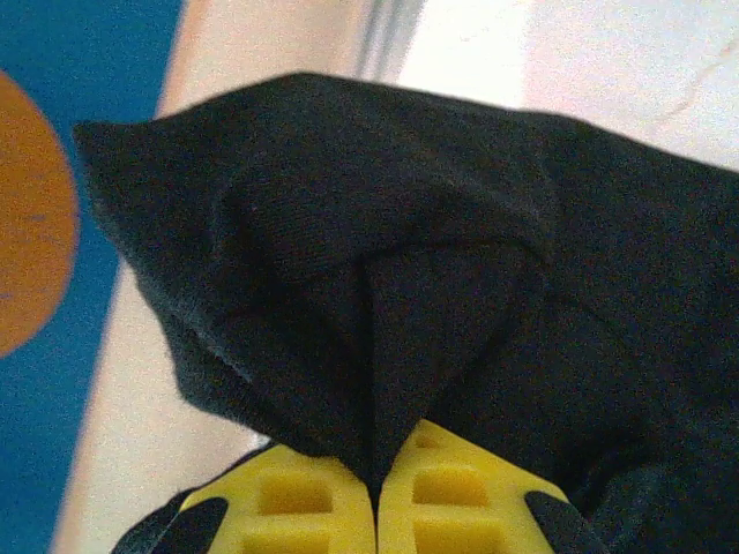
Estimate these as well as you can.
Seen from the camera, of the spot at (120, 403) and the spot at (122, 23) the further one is the spot at (120, 403).
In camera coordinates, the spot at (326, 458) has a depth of 74 mm.
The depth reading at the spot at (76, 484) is 291 mm.
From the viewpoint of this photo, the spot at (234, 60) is 318 mm away.
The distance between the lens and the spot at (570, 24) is 296 mm.
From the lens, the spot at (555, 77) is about 298 mm away.
